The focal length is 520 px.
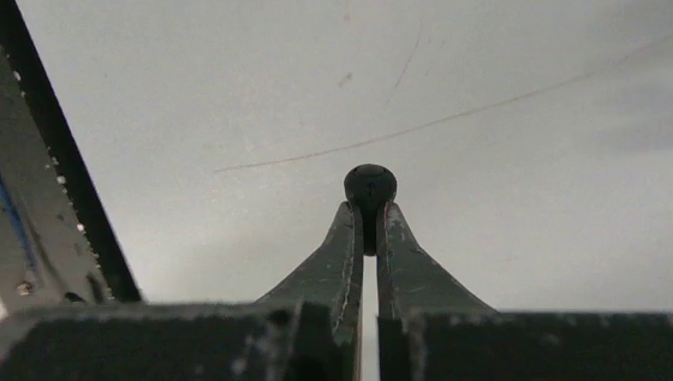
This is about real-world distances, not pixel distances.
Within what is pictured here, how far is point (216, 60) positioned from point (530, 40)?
0.484 ft

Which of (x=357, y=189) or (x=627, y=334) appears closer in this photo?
(x=627, y=334)

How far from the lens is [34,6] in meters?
0.293

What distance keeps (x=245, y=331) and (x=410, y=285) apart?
0.055 metres

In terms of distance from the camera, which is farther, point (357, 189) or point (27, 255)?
point (27, 255)

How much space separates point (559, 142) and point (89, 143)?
261mm

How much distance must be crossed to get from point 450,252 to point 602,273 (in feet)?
0.213

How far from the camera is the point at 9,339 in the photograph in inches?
1.47

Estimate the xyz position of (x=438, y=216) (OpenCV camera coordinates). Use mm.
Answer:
(46, 12, 233)

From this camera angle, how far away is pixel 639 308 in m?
0.208

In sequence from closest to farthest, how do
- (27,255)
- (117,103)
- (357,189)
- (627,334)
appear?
(627,334) → (357,189) → (117,103) → (27,255)

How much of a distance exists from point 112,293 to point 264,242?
134 millimetres

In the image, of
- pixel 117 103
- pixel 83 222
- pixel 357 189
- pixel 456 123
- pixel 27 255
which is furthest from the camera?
pixel 27 255

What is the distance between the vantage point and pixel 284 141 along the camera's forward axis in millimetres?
254

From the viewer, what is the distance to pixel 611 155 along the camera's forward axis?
0.628 ft

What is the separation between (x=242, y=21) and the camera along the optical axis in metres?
0.239

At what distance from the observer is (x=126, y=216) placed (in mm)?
323

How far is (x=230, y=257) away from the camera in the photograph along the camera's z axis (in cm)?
29.9

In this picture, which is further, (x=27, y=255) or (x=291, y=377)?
(x=27, y=255)

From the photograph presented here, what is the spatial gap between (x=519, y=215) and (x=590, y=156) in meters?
0.039

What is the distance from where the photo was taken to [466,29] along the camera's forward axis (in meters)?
0.197

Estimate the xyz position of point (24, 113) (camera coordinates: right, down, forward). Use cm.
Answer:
(-19.0, -4.8, 32.6)

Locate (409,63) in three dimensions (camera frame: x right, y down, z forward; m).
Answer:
(0.031, -0.054, 0.213)
